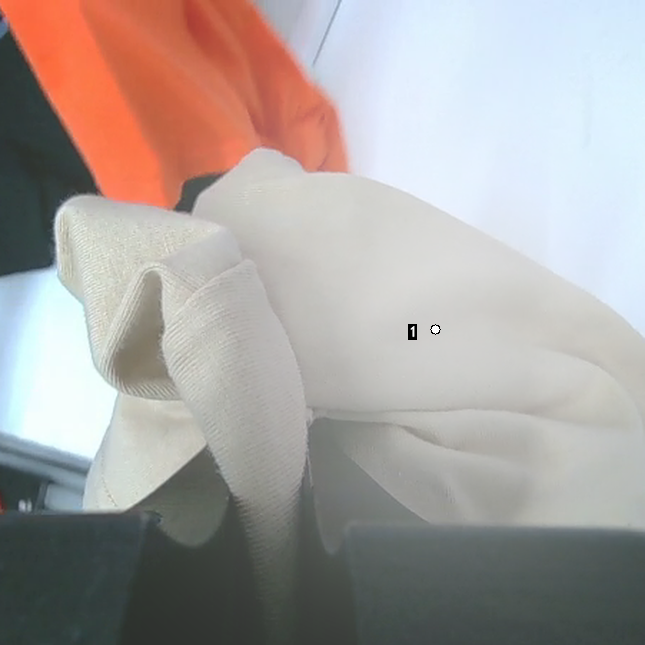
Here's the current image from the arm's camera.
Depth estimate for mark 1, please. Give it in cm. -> About 15 cm.
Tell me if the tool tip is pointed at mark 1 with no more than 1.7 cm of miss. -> No.
